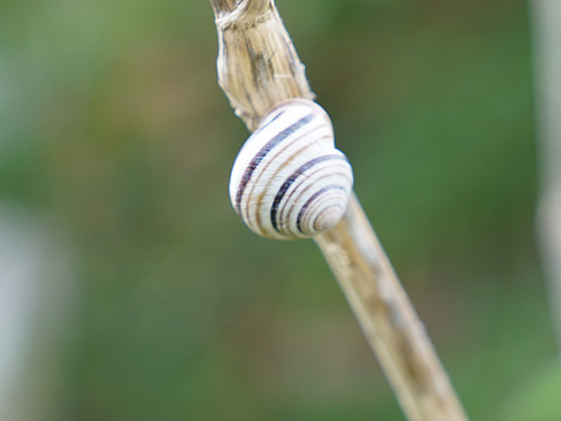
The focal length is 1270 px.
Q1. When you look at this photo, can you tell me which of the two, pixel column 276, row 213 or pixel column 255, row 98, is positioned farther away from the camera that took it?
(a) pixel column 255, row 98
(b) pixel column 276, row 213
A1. b

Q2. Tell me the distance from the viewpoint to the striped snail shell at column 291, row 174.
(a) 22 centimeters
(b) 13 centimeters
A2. b

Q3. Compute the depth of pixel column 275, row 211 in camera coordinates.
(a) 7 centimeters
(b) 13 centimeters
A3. b

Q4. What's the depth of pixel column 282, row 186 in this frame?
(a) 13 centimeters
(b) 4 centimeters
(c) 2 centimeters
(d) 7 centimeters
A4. a

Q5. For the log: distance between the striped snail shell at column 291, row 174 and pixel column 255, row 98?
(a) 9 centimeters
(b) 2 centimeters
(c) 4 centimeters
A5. b

